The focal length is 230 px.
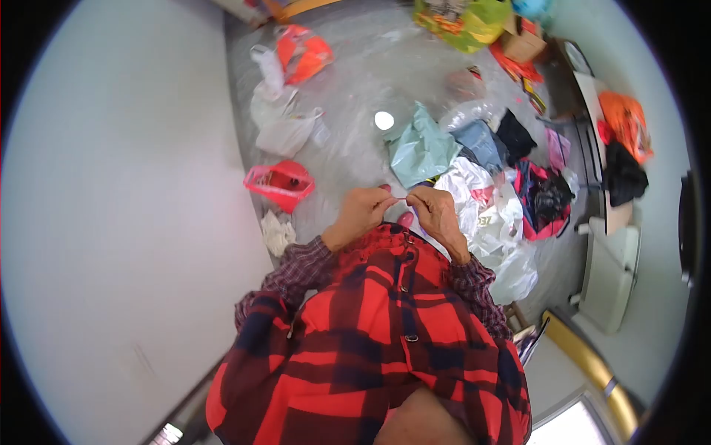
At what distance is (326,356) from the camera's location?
0.190 metres

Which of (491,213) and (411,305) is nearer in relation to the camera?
(411,305)

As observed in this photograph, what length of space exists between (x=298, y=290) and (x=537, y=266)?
1.466 m

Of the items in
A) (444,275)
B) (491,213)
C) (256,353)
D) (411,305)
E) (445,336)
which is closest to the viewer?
(256,353)

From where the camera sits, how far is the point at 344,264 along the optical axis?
1.353 ft

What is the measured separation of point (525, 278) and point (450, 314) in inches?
42.07

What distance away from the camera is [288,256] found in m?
0.400

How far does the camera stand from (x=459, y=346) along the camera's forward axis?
217 mm

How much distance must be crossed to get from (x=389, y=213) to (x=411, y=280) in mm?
992

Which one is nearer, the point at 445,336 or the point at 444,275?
the point at 445,336

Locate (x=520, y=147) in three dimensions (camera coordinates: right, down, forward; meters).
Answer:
(1.043, -0.486, 1.016)

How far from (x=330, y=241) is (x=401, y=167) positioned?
81.5 centimetres

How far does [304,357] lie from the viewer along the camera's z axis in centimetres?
19.4

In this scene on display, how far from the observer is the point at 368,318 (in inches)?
9.30

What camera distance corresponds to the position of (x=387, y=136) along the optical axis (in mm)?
1092

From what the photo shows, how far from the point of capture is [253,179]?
1004mm

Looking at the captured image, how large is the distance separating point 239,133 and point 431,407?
5.126ft

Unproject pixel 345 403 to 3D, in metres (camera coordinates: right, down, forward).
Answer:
(-0.001, 0.134, 0.138)

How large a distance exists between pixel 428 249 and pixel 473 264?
0.117m

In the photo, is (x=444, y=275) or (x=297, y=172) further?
(x=297, y=172)

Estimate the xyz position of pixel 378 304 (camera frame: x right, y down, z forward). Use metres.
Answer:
(0.039, 0.092, 0.266)

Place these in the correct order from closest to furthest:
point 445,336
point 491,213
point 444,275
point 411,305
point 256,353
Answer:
point 256,353 < point 445,336 < point 411,305 < point 444,275 < point 491,213

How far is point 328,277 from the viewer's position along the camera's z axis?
0.377 metres
